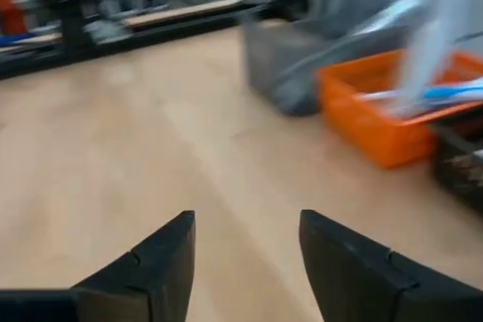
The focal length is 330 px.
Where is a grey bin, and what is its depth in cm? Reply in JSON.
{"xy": [290, 48], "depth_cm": 31.6}
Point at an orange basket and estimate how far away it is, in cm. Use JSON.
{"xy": [396, 140], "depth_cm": 25.2}
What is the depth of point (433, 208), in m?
0.25
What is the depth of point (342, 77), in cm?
32.6
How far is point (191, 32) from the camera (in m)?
0.58
